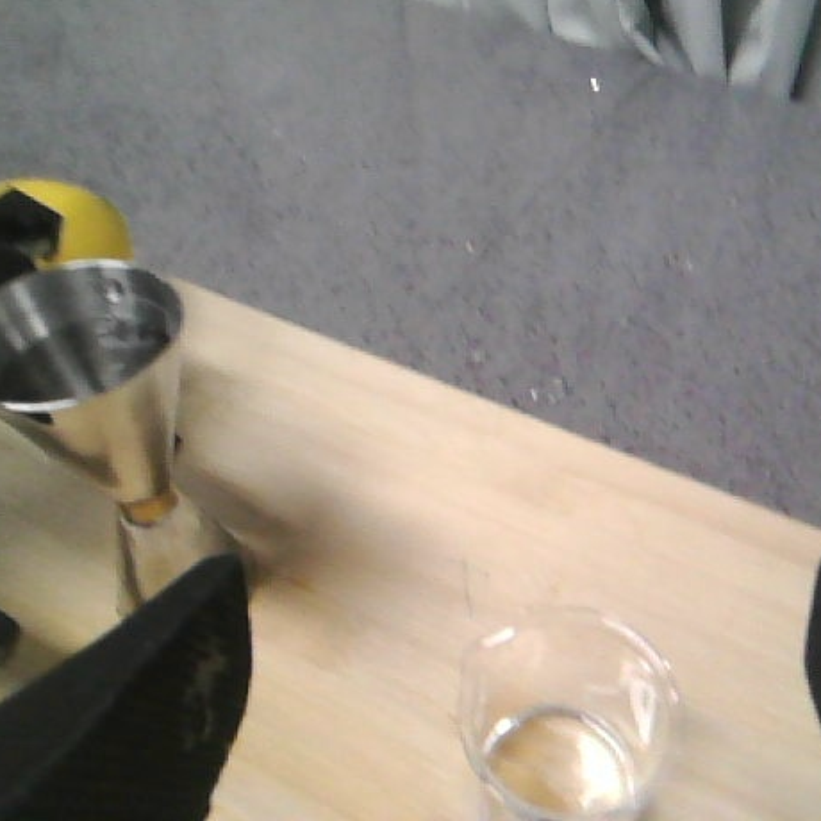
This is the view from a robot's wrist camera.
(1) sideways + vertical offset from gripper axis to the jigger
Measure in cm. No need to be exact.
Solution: left by 10 centimetres, up by 1 centimetre
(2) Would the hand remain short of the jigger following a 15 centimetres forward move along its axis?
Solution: no
